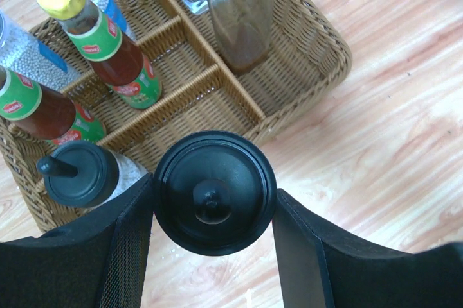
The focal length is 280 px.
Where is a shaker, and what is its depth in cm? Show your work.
Pixel: (89, 174)
Edges: (47, 192), (121, 155)
Span in pixels = √((121 - 47)² + (192 - 155)²) = 83 px
Physical span ≈ 7.4 cm
Distance = focal length · physical span / span in pixels = 280 · 7.4 / 83 = 25.0 cm
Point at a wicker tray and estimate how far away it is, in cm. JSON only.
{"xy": [250, 104], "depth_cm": 30.6}
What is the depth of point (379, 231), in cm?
32.4
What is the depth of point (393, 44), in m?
0.37
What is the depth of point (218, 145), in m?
0.13
